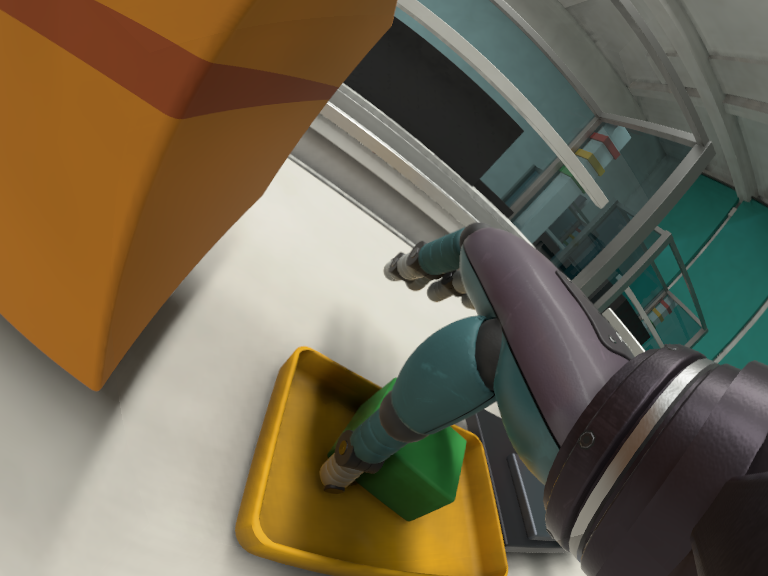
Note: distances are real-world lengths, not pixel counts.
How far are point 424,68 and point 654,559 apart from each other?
105.5 cm

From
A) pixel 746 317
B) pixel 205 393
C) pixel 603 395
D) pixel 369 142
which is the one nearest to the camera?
pixel 603 395

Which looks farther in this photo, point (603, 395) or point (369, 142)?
point (369, 142)

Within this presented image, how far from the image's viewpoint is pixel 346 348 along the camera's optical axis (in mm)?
246

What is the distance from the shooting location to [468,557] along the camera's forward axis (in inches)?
6.33

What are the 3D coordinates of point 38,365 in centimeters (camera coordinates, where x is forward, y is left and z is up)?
(8.8, 13.9, -3.1)

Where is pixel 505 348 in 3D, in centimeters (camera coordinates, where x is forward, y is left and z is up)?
(8.8, -3.2, -1.6)

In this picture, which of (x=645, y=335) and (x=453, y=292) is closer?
(x=453, y=292)

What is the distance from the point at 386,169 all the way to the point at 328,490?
509mm

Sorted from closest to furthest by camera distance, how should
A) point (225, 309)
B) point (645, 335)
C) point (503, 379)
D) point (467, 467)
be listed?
1. point (503, 379)
2. point (225, 309)
3. point (467, 467)
4. point (645, 335)

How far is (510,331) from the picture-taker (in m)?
0.089

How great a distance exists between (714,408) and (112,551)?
16.4cm

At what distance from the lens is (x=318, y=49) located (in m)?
0.068

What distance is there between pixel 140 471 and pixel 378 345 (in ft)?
0.664

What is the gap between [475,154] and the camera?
981mm

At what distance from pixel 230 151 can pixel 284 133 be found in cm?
5.4

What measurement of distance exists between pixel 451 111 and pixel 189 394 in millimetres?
1001

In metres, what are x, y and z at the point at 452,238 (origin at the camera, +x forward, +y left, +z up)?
(0.150, -0.030, 0.022)

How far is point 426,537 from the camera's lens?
0.157 metres

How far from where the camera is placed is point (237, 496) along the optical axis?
0.118m

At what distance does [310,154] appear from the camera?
1.818 ft

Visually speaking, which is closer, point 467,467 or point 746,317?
point 467,467

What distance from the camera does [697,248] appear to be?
3509 mm
